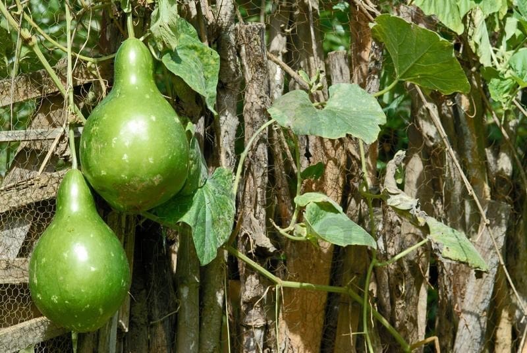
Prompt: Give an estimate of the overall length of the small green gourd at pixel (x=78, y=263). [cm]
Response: 23

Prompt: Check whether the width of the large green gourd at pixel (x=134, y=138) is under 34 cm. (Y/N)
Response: Y.

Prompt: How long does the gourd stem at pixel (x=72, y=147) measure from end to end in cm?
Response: 7

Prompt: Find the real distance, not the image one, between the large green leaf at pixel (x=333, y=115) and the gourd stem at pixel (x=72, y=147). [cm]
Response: 44

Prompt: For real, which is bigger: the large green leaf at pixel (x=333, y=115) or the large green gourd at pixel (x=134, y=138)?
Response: large green gourd

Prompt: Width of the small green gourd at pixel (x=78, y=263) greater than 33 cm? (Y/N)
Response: N.

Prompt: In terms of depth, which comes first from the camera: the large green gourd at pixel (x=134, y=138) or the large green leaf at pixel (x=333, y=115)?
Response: large green gourd

